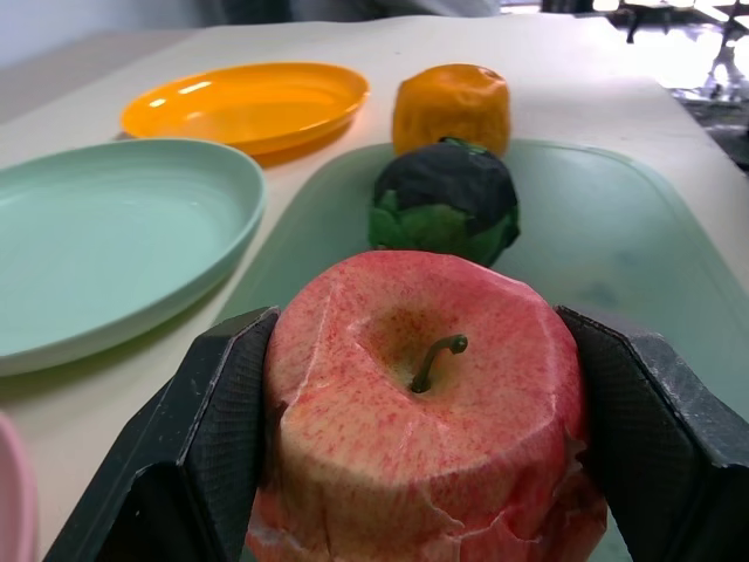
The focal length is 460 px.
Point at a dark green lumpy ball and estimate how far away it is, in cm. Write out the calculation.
Location: (446, 199)
Edges: (376, 187), (518, 210)
Span in pixels = √((518 - 376)² + (210 - 187)²) = 144 px
Real span ≈ 5.4 cm
Depth = focal length × real span / span in pixels = 460 × 5.4 / 144 = 17.2 cm
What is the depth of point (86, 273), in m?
0.223
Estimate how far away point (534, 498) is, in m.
0.067
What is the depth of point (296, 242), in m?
0.232
